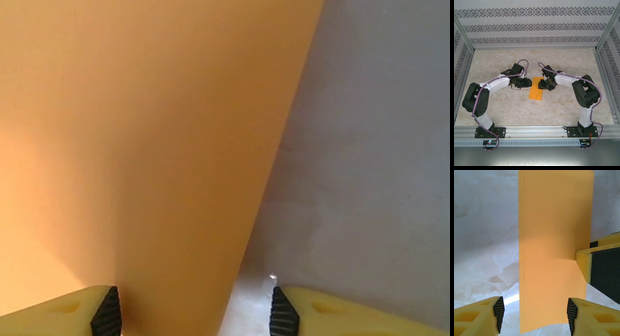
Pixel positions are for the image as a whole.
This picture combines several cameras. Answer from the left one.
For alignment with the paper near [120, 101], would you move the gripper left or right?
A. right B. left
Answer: B
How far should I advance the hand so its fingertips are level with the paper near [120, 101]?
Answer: 21 millimetres.
